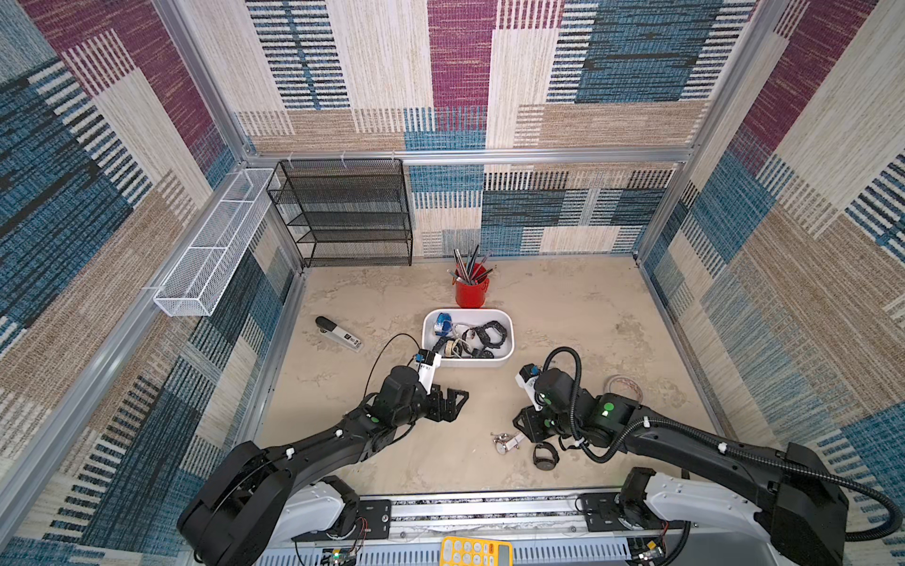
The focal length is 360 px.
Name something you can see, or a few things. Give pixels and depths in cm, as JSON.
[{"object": "red metal pen bucket", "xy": [471, 279], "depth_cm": 106.8}]
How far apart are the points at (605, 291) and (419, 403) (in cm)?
72.8
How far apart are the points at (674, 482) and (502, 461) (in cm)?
34.6
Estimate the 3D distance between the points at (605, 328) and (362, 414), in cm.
74.2
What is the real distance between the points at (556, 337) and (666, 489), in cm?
47.4
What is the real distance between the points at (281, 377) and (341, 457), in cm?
51.5
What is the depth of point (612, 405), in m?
0.587
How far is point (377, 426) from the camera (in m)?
0.640
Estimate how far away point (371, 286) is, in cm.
116.6
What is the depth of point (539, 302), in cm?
111.6
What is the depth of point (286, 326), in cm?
109.6
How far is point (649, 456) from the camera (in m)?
0.549
